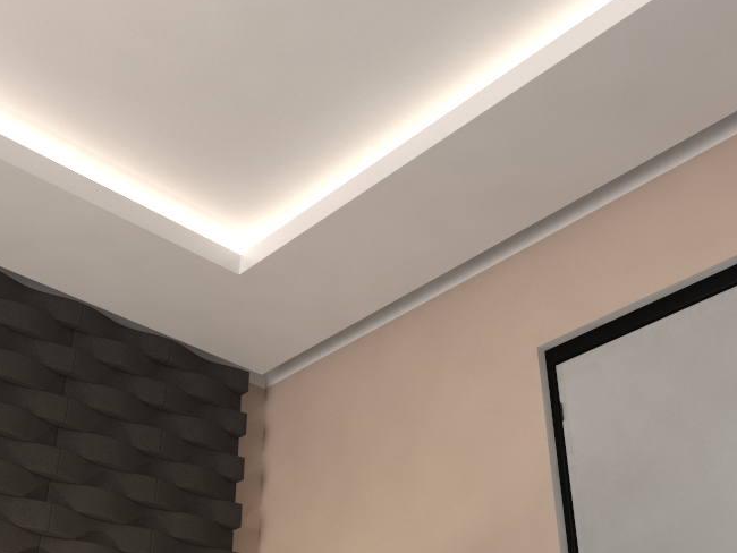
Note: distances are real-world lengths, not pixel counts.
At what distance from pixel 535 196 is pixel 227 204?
1.11 m

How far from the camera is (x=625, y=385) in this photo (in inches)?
121

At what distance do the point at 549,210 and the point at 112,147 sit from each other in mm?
1473

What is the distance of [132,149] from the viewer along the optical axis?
3368 mm

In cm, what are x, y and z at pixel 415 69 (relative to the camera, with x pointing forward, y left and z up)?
(308, -15, 63)

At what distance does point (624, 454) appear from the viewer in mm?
2966

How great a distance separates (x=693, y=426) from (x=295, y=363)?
6.43ft

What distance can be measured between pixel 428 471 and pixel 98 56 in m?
1.74

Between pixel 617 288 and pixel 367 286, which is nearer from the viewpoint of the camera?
pixel 617 288

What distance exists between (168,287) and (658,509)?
193 cm

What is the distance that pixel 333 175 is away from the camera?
349 cm

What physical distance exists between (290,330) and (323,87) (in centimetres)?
120

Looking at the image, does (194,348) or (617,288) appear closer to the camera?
(617,288)

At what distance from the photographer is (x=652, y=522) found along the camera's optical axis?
2804mm

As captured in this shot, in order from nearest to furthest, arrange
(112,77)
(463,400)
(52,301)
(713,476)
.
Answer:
(713,476)
(112,77)
(463,400)
(52,301)

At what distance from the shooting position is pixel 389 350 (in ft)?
12.8

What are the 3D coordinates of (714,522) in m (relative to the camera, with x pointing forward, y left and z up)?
(2.66, -0.94, -0.67)

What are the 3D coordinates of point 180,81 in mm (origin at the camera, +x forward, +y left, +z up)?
(3109, 573, 597)

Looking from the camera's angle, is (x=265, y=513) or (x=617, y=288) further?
(x=265, y=513)

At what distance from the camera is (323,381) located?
413 cm

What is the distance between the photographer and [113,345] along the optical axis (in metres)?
3.83

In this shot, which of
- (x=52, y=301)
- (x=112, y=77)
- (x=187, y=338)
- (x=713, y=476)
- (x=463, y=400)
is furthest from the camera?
(x=187, y=338)

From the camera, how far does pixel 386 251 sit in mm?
3557
